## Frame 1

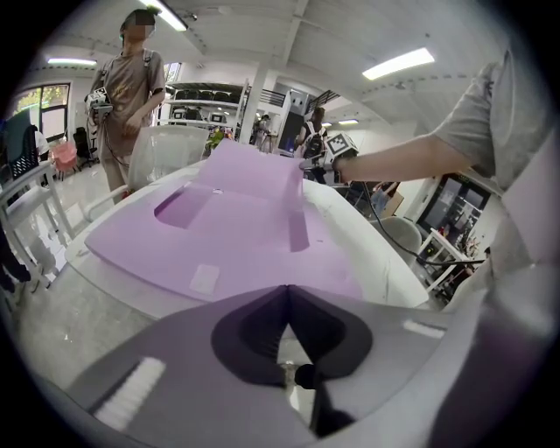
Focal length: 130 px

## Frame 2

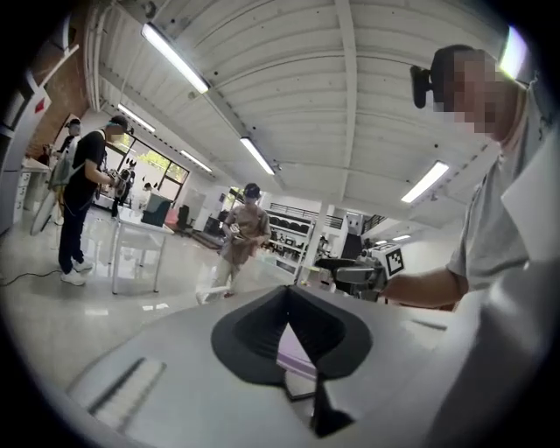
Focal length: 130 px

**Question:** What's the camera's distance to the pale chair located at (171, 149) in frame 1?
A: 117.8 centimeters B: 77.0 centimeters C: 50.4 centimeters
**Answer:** C

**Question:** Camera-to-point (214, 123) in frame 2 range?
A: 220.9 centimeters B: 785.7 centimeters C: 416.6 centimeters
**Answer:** A

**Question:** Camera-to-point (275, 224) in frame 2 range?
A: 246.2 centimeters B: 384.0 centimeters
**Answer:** B

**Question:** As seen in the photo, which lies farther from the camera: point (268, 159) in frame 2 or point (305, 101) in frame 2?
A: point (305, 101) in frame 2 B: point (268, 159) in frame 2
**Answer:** B

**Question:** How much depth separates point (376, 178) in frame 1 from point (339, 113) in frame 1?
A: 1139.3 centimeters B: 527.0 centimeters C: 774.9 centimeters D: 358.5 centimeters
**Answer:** D

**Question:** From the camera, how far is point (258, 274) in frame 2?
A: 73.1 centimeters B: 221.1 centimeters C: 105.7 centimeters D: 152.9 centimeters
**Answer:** C

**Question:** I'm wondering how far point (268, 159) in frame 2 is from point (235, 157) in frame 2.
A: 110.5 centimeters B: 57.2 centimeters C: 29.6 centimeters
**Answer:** A

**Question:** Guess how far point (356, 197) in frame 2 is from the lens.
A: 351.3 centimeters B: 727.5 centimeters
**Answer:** A

